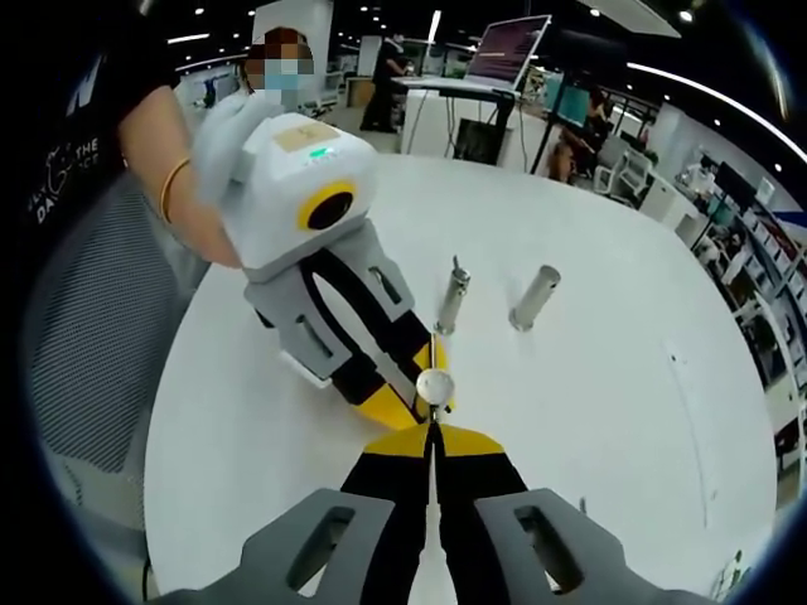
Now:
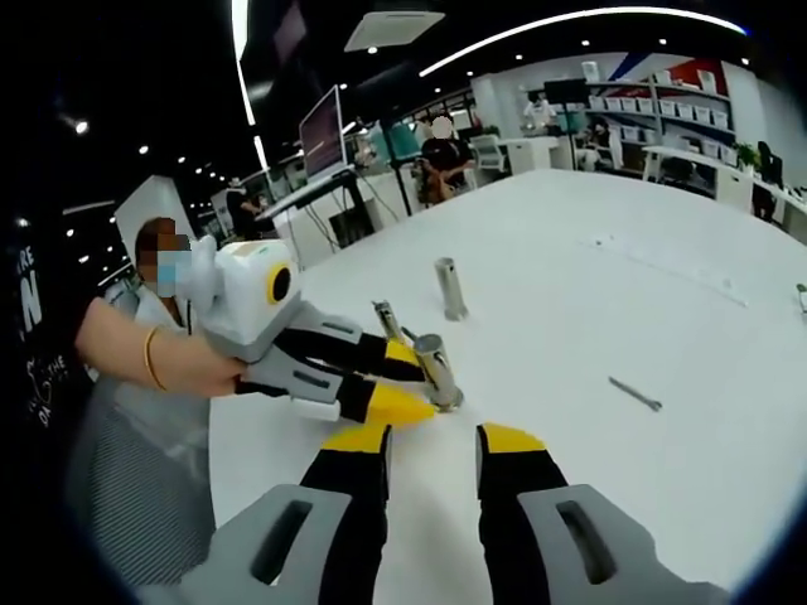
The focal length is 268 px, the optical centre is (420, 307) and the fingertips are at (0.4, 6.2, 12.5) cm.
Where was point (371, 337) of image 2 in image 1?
[415, 320]
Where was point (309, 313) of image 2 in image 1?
[366, 240]
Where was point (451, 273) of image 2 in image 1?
[550, 289]
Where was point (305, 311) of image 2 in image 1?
[362, 236]
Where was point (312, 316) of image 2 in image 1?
[366, 247]
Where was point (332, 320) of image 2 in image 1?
[385, 268]
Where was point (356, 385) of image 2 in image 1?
[362, 372]
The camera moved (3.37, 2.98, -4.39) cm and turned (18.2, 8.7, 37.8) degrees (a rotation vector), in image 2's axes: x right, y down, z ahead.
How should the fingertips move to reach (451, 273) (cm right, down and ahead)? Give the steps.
In image 1: (550, 289)
Lens distortion: too large to triangulate
Estimated depth ≈ 25.7 cm
Right of the camera = (x − centre x) × depth / focal length = (451 − 420) × 25.7 / 268 = 3.0 cm
Down from the camera = (y − centre y) × depth / focal length = (273 − 307) × 25.7 / 268 = -3.3 cm
From the fingertips = (right, down, depth) − fingertips = (3.0, -3.3, 25.7) − (0.4, 6.2, 12.5) = (2.6, -9.5, 13.2) cm
Between the fingers? no
